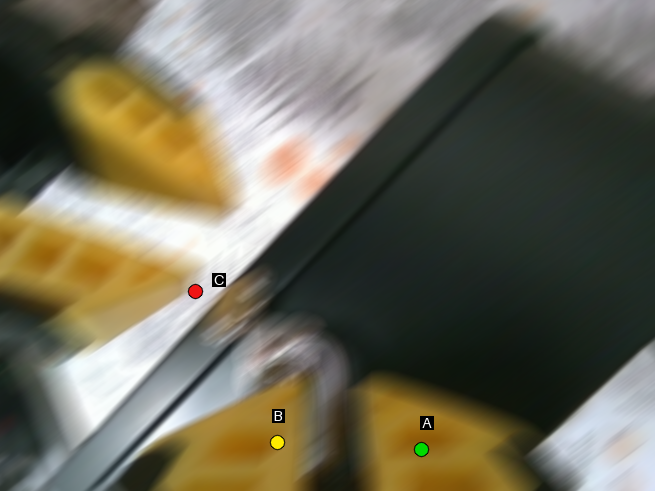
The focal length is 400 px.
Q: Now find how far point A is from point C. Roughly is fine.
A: approx. 32 centimetres
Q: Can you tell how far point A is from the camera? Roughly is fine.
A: approx. 7 centimetres
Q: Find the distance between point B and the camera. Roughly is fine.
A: approx. 6 centimetres
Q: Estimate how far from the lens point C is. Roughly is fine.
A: approx. 36 centimetres
